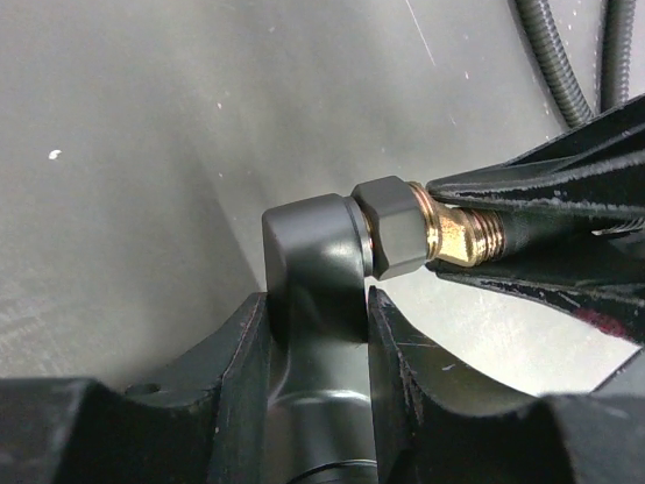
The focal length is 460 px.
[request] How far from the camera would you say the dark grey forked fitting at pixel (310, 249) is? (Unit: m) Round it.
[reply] 0.12 meters
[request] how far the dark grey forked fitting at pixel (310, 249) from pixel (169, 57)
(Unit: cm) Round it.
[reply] 10 centimeters
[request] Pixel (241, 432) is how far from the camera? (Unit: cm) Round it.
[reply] 10 centimeters
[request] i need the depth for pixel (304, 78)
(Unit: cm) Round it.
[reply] 20 centimeters
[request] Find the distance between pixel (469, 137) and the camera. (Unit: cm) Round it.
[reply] 25 centimeters
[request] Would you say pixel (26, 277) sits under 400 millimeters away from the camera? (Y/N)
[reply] Y
